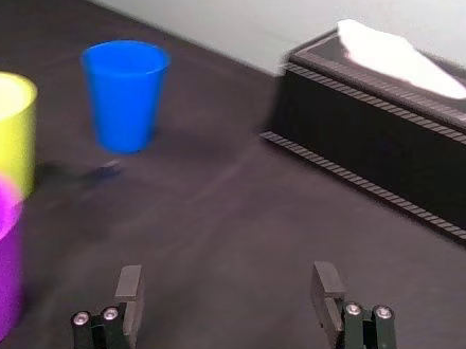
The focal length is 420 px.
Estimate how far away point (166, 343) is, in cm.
23.4
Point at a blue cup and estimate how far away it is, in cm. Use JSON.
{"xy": [118, 117], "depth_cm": 34.3}
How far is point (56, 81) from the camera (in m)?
0.45
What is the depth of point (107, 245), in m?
0.28
